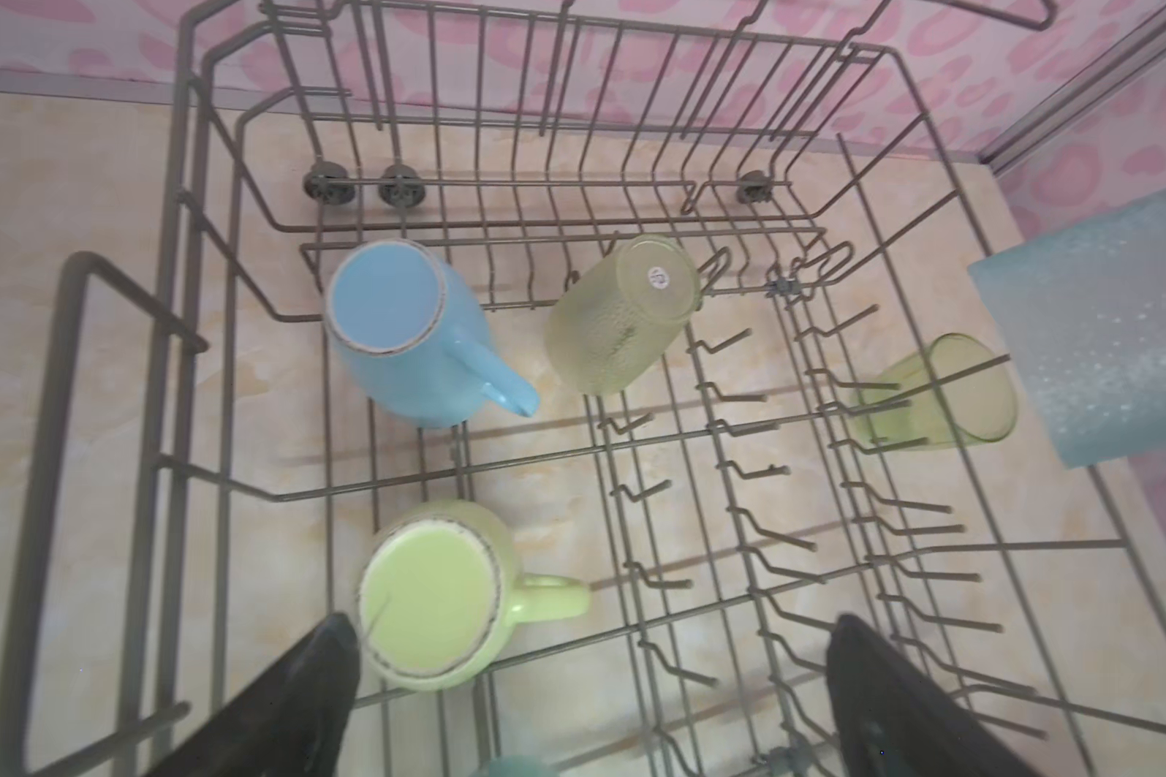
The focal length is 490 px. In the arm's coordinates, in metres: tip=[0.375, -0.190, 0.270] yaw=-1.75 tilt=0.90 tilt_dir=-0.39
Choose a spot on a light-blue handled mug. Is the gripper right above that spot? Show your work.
Light-blue handled mug: pixel (398, 335)
Going straight down, the gripper lands at: (507, 617)
Offset right in the image ≈ -0.057 m
Offset up in the image ≈ 0.111 m
Image right, in the arm's axes = (cos(yaw), sin(yaw)) = (cos(-1.75), sin(-1.75)) = (-0.178, -0.984)
Image up, in the arm's axes = (-sin(yaw), cos(yaw)) = (0.984, -0.178)
Move = offset right × image right + offset up × image up = -0.057 × (-0.178, -0.984) + 0.111 × (0.984, -0.178) = (0.119, 0.036) m
New position = tip + move = (0.375, -0.190) + (0.119, 0.036) = (0.494, -0.154) m
Distance to move = √(0.119² + 0.036²) = 0.124 m
Lined up (within 0.02 m)? 0.124 ≥ 0.02, so no
